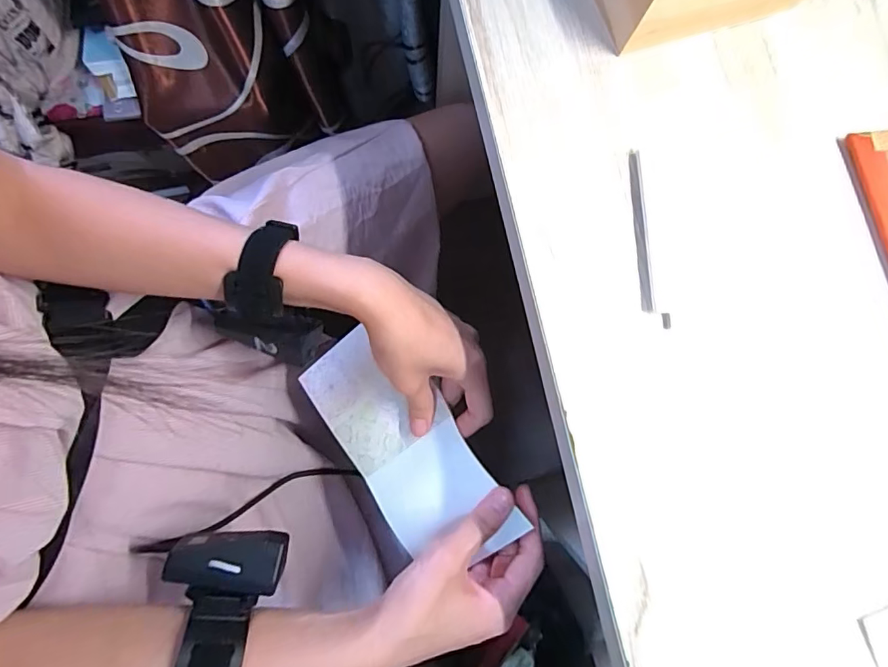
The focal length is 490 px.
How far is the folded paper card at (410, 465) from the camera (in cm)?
38.4
